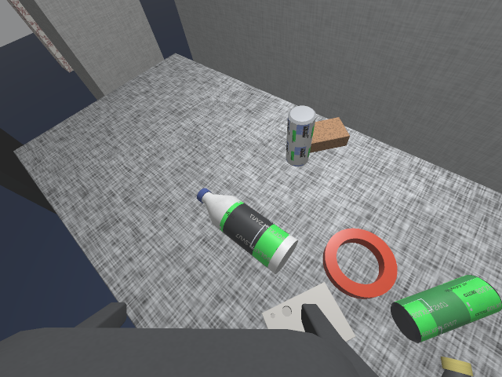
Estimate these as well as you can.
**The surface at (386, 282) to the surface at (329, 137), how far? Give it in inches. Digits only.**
12

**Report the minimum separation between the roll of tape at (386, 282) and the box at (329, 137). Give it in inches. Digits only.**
8

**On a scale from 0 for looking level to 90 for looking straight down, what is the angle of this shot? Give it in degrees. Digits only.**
57

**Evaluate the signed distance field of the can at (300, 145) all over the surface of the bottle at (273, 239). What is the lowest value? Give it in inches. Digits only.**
6

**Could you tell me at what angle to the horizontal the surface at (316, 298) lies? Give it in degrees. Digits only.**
0

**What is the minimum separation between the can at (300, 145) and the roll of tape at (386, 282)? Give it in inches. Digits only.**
7

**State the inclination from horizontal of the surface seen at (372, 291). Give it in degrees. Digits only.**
0

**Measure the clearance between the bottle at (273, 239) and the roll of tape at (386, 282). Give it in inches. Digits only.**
2

